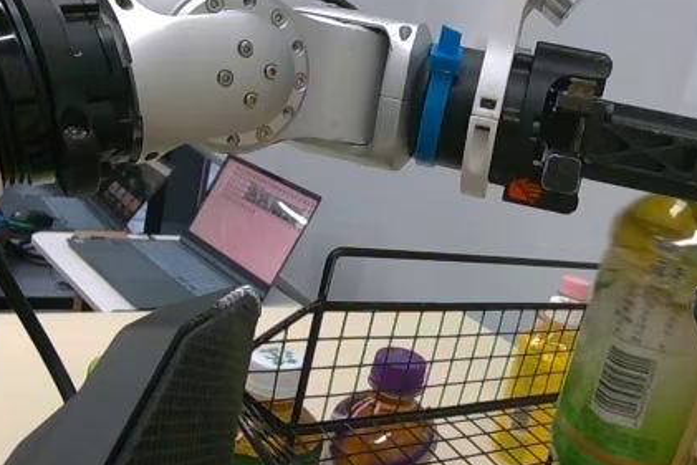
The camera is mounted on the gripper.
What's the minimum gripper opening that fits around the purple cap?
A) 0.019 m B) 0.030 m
B)
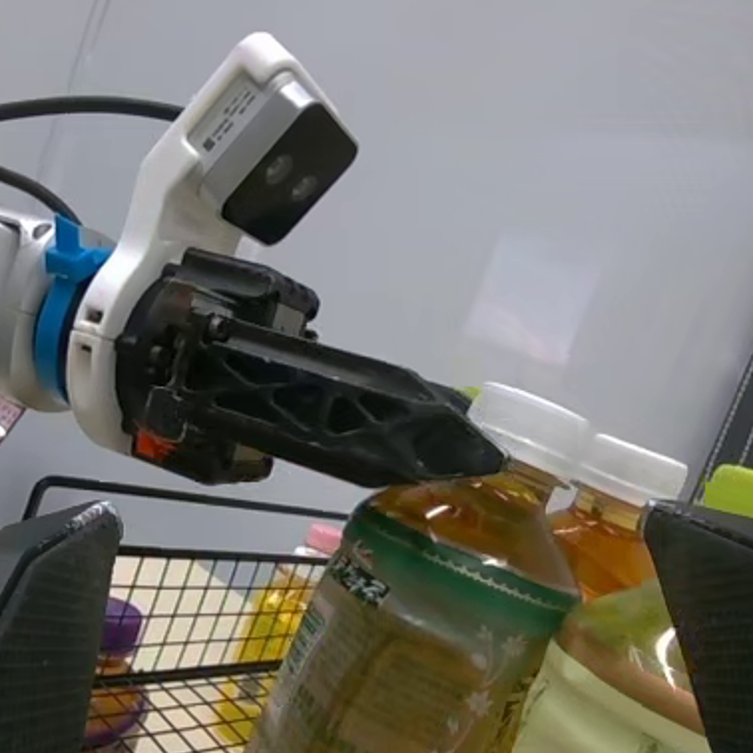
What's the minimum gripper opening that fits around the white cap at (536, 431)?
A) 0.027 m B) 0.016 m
B)
